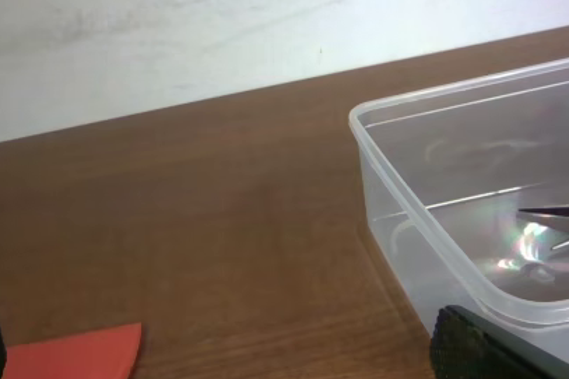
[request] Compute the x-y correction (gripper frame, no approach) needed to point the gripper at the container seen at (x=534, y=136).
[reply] right: 22.8 cm and down: 4.9 cm
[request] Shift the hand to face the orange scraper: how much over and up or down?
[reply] left: 9.4 cm and down: 16.3 cm
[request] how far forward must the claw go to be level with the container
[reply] approx. 23.5 cm
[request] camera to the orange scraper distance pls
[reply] approx. 28.5 cm
